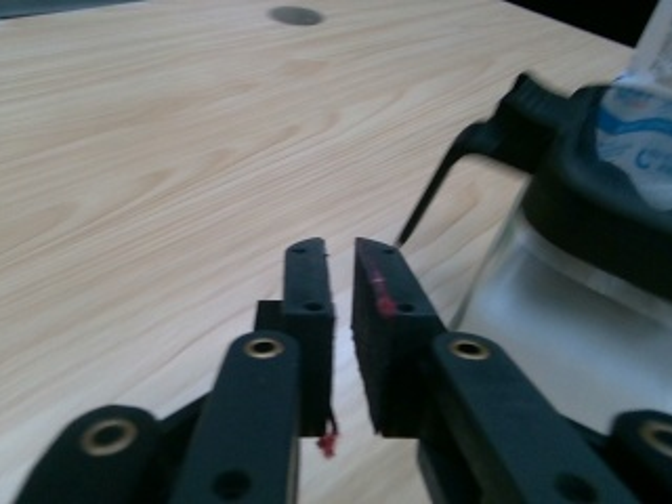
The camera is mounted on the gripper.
If I drew a straight line from pixel column 166, row 179 to pixel column 311, row 467, how long would it be? (in centimetres) A rough figure will do. Answer: 15 cm.
Quick one: pixel column 150, row 255 or pixel column 358, row 469, which is farther out from the camera? Answer: Pixel column 150, row 255.
I need to know which is nearer the camera, pixel column 311, row 467 or pixel column 43, row 59. Answer: Pixel column 311, row 467.
does pixel column 257, row 211 sit closer to the lens than pixel column 313, row 429 does
(Y/N) Answer: N.
what depth is pixel column 166, row 179 at
(in centimetres) A rough figure will do. Answer: 22 cm.
Please estimate how far pixel column 43, row 59 lies from pixel column 150, row 255. (in centimetres) A rough figure will do. Answer: 20 cm.
Estimate the real-world distance between pixel column 313, row 429 and pixel column 257, row 211. (in centimetres) A rough figure will do. Answer: 15 cm.
